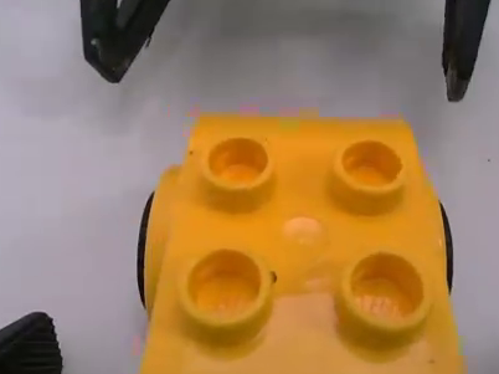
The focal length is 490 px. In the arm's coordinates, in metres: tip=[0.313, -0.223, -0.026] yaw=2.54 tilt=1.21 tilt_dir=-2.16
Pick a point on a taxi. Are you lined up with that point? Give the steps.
Taxi: at (298, 231)
Spot straight below the gripper: (292, 337)
Error right in the picture ~ 0.002 m
Error up in the picture ~ 0.005 m
Picture right, in the arm's axes = (cos(yaw), sin(yaw)) = (cos(2.54), sin(2.54)) = (-0.824, 0.566)
Picture up, in the arm's axes = (-sin(yaw), cos(yaw)) = (-0.566, -0.824)
Move = error right * picture right + error up * picture up = 0.002 * (-0.824, 0.566) + 0.005 * (-0.566, -0.824) = (-0.004, -0.003) m
New position = tip + move = (0.313, -0.223) + (-0.004, -0.003) = (0.309, -0.226) m
Length of the move = sqrt((-0.004)**2 + (-0.003)**2) = 0.005 m
Lined up (within 0.02 m)? 0.005 < 0.02, so yes
